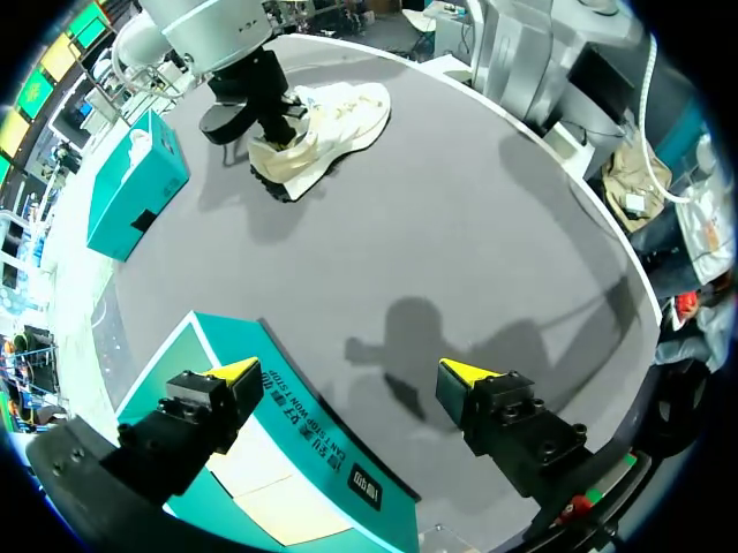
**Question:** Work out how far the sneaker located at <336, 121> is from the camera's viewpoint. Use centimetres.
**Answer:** Looks like 31 centimetres.

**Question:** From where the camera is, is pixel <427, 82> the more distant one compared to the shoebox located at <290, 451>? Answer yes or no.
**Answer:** yes

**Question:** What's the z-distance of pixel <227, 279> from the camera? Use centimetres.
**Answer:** Around 36 centimetres.

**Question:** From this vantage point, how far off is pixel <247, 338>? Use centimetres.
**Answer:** Pixel <247, 338> sits about 27 centimetres away.

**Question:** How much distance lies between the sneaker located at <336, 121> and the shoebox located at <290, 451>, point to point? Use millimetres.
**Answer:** My estimate is 414 millimetres.

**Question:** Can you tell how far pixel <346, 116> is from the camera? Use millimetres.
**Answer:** 325 millimetres, roughly.

